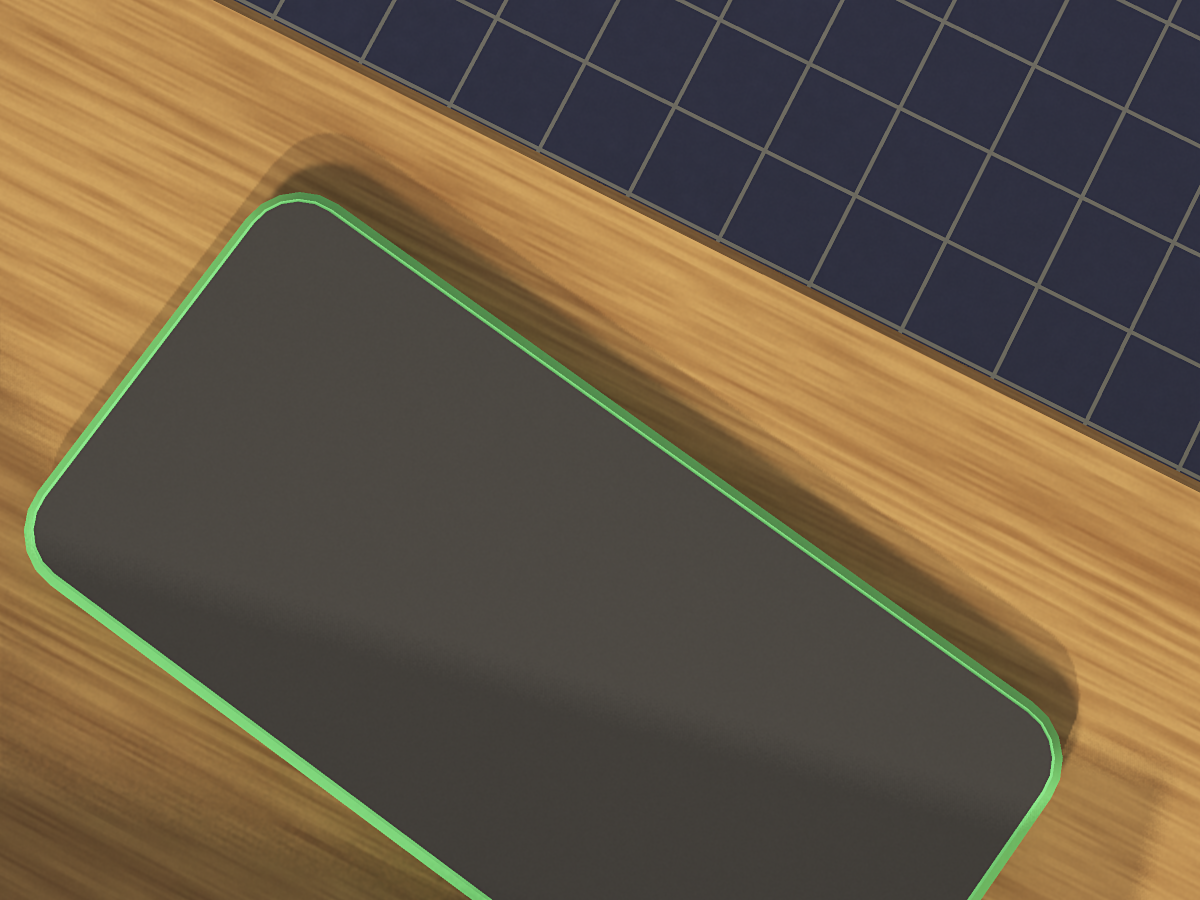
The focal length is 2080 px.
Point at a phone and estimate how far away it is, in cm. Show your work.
Pixel: (516, 604)
Endpoints: (401, 846), (683, 452)
Apparent size = sqrt((683 - 401)**2 + (846 - 452)**2) = 485 px
Real size ~ 7.6 cm
Distance from the camera = focal length * real size / apparent size = 2080 * 7.6 / 485 = 32.6 cm
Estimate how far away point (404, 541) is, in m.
0.328
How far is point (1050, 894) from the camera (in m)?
0.328
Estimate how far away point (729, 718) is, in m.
0.324
